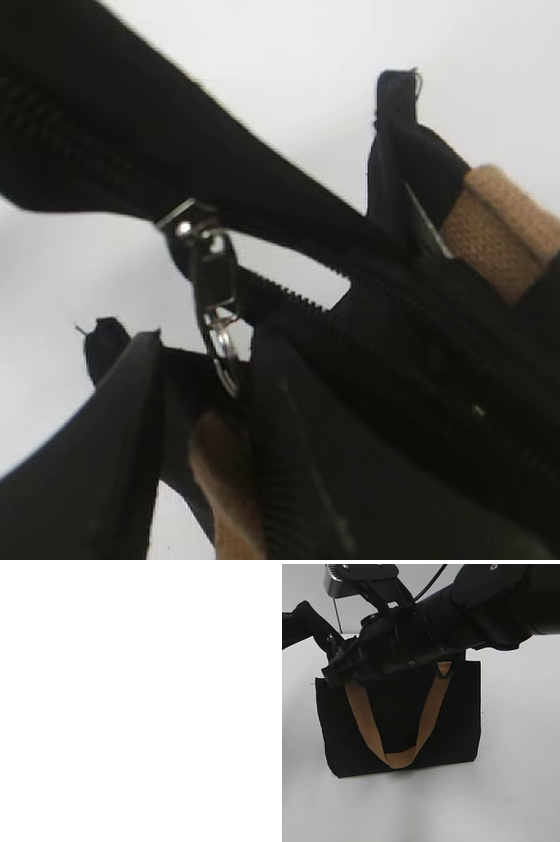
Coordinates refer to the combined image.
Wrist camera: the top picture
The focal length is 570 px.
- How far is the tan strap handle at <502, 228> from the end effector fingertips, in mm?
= 79
